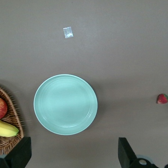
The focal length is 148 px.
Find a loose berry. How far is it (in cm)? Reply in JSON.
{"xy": [162, 99], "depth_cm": 46.9}
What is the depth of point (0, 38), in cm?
44.0
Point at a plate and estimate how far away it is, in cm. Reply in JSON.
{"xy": [65, 104], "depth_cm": 47.9}
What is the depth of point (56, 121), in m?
0.485
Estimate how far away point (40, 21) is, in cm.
43.4
